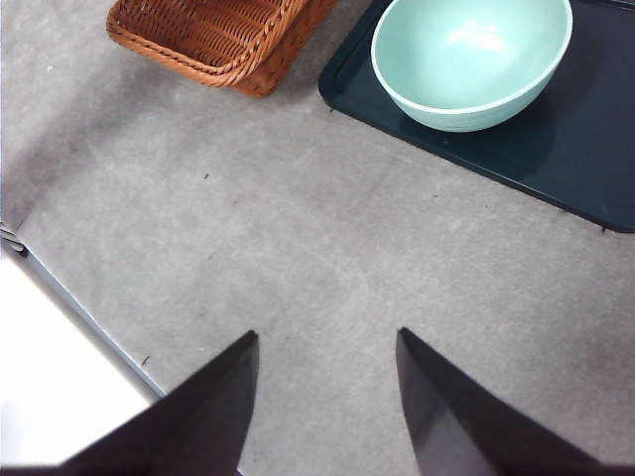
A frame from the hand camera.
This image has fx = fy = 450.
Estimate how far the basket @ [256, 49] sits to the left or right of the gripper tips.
Left by 5.1 cm
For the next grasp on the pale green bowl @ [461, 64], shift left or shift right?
Right
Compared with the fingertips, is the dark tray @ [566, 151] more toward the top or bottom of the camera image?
Top
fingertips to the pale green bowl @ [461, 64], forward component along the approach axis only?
Roughly 25.7 cm
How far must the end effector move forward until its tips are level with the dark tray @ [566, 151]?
Roughly 18.7 cm
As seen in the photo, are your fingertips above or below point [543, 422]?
Above
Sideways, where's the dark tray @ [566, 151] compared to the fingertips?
Right by 15.5 cm
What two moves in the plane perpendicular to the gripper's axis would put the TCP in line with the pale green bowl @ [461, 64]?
Right by 10.2 cm and up by 7.0 cm
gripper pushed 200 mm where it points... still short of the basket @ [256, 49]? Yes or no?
Yes
